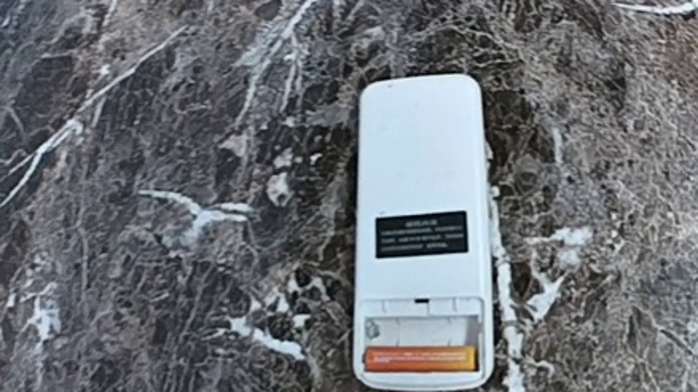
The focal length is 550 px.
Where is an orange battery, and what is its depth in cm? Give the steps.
Pixel: (383, 357)
Edges: (365, 360), (477, 359)
Size in pixels = √((477 − 365)² + (360 − 359)²) = 112 px
Physical size ≈ 4.3 cm
Distance from the camera = focal length × physical size / size in pixels = 550 × 4.3 / 112 = 21.1 cm
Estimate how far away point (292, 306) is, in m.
0.238
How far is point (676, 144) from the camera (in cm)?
21.6
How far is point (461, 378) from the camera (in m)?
0.199
